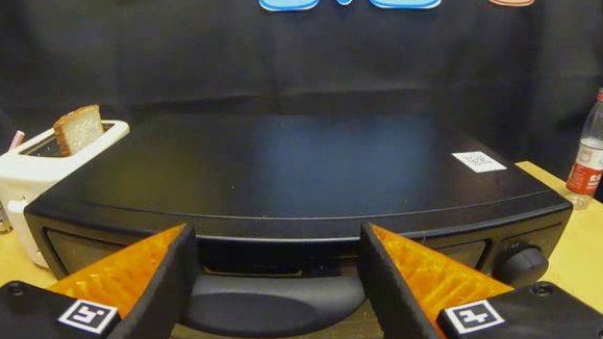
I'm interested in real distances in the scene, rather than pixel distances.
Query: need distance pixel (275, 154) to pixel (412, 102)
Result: ~46 cm
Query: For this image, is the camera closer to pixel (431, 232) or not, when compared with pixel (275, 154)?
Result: yes
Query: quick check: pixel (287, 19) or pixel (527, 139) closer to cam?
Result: pixel (287, 19)
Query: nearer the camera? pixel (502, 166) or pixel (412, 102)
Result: pixel (502, 166)
